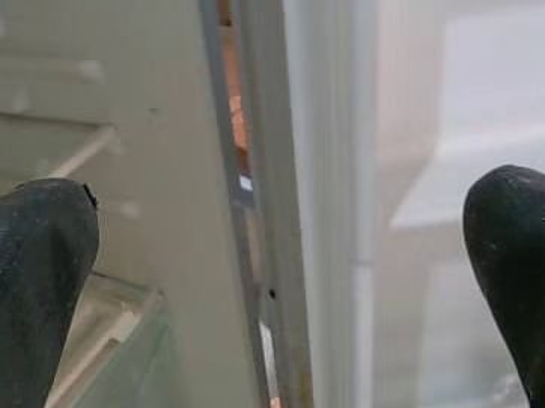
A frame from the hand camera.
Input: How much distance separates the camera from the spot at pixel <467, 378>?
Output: As far as I can tell, the spot at pixel <467, 378> is 0.573 meters from the camera.
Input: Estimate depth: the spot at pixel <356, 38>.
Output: The camera sees the spot at pixel <356, 38> at a depth of 0.302 meters.
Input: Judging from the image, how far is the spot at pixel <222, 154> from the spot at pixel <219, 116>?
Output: A string stretched from the spot at pixel <222, 154> to the spot at pixel <219, 116> would measure 0.032 meters.
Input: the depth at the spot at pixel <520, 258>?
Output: The spot at pixel <520, 258> is at a depth of 0.086 meters.
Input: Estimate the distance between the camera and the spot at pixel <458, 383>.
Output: The range from the camera to the spot at pixel <458, 383> is 0.576 meters.
